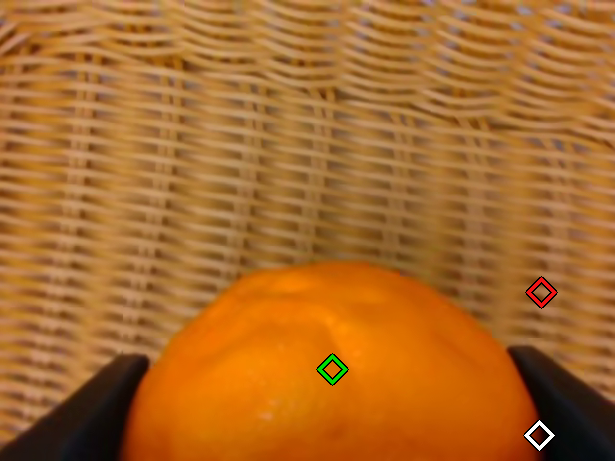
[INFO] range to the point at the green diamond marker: 9 centimeters.
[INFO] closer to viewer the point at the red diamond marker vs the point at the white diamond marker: The point at the white diamond marker.
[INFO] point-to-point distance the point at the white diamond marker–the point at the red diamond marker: 9 centimeters.
